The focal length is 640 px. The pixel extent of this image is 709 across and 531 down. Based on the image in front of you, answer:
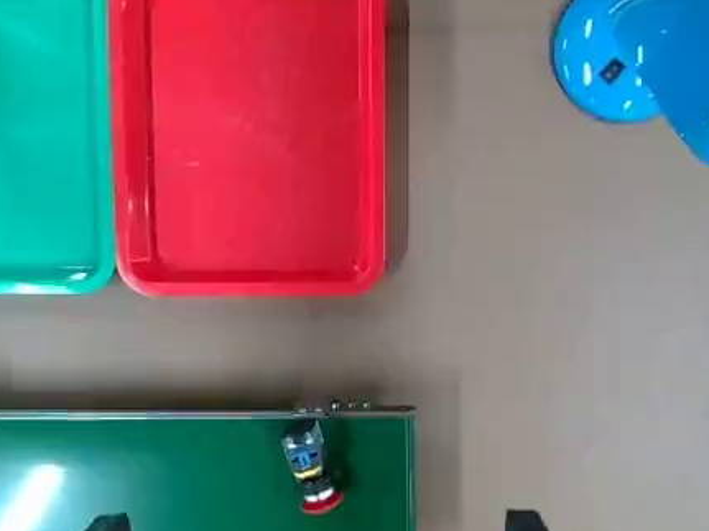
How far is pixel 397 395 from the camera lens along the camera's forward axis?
0.65 m

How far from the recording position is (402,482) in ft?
1.91

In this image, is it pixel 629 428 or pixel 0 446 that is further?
pixel 629 428

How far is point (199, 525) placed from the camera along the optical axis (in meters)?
0.59

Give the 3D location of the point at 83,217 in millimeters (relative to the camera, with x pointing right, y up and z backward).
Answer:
(-276, 48, -652)

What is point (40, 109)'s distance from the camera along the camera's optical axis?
0.65m

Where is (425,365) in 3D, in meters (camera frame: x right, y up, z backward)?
(0.072, -0.102, -0.644)

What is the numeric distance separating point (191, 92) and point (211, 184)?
0.304 ft

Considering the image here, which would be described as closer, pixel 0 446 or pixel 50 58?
pixel 0 446

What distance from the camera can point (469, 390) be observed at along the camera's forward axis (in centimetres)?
64.3

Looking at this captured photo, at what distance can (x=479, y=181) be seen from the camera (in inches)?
24.94

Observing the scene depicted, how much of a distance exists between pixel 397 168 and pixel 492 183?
3.76 inches

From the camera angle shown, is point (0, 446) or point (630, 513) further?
point (630, 513)

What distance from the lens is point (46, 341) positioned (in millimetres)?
662

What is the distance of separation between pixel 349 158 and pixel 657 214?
1.012 feet

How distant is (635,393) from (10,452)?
0.61 m

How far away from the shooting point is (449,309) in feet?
2.10

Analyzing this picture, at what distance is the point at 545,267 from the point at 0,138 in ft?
1.86

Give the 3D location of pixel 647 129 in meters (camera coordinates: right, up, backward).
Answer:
(0.286, 0.133, -0.624)

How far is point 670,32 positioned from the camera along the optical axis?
334mm

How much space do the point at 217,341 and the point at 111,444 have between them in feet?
0.46
